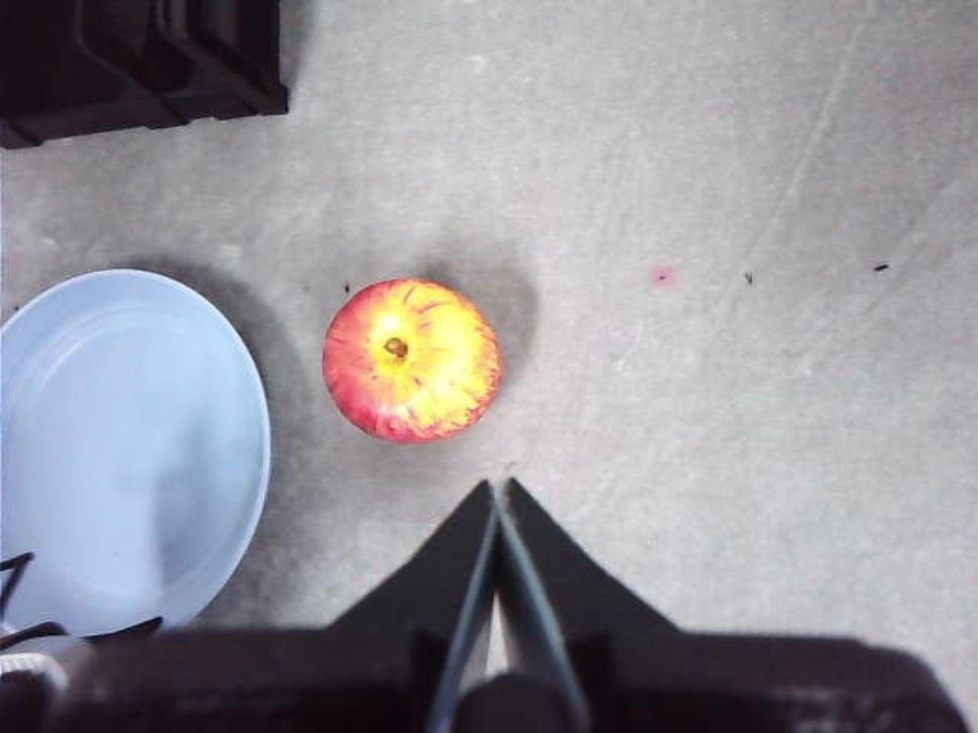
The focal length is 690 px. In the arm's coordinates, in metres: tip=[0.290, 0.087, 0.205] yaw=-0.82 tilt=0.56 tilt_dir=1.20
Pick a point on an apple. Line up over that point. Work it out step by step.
Apple: pixel (413, 362)
Going straight down, the gripper lands at: (606, 471)
Error right in the picture ~ -0.073 m
Error up in the picture ~ 0.045 m
Picture right, in the arm's axes = (cos(yaw), sin(yaw)) = (cos(-0.82), sin(-0.82)) = (0.682, -0.731)
Picture up, in the arm's axes = (-sin(yaw), cos(yaw)) = (0.731, 0.682)
Move = error right * picture right + error up * picture up = -0.073 * (0.682, -0.731) + 0.045 * (0.731, 0.682) = (-0.017, 0.084) m
Goal = tip + move = (0.290, 0.087) + (-0.017, 0.084) = (0.273, 0.171) m
Distance to move = sqrt((-0.017)**2 + 0.084**2) = 0.086 m
Already lined up (within 0.02 m)? 0.086 >= 0.02, so no
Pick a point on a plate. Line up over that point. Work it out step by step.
Plate: pixel (138, 435)
Going straight down, the gripper lands at: (606, 471)
Error right in the picture ~ -0.262 m
Error up in the picture ~ 0.014 m
Picture right, in the arm's axes = (cos(yaw), sin(yaw)) = (cos(-0.82), sin(-0.82)) = (0.682, -0.731)
Picture up, in the arm's axes = (-sin(yaw), cos(yaw)) = (0.731, 0.682)
Move = error right * picture right + error up * picture up = -0.262 * (0.682, -0.731) + 0.014 * (0.731, 0.682) = (-0.168, 0.201) m
Goal = tip + move = (0.290, 0.087) + (-0.168, 0.201) = (0.122, 0.288) m
Distance to move = sqrt((-0.168)**2 + 0.201**2) = 0.262 m
Already lined up (within 0.02 m)? 0.262 >= 0.02, so no
